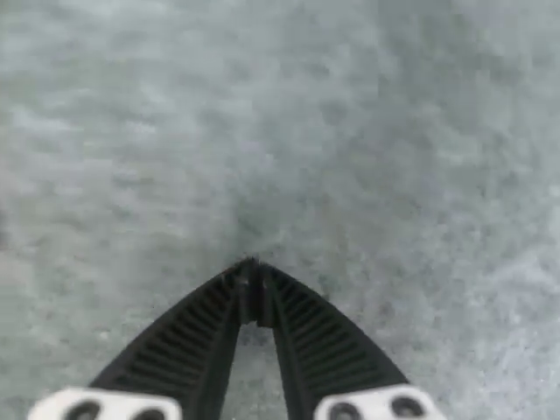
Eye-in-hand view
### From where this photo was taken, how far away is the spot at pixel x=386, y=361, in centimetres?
8.5

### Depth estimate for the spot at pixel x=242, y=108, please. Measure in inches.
4.2

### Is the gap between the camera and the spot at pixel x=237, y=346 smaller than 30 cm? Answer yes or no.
Yes.

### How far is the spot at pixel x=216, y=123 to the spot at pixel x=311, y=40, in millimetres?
33

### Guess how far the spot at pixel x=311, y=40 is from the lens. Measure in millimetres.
103

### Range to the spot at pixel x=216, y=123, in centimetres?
10.7

